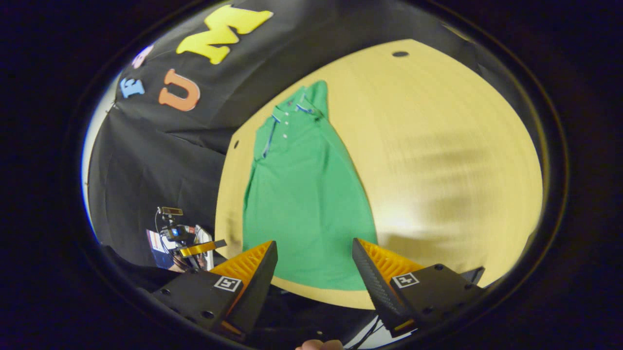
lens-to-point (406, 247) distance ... 166 millimetres
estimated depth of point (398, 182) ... 202 millimetres
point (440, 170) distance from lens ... 162 millimetres
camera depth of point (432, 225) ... 152 millimetres
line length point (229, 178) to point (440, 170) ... 775 millimetres
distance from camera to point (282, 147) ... 419 millimetres
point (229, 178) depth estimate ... 680 millimetres
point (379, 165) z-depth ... 230 millimetres
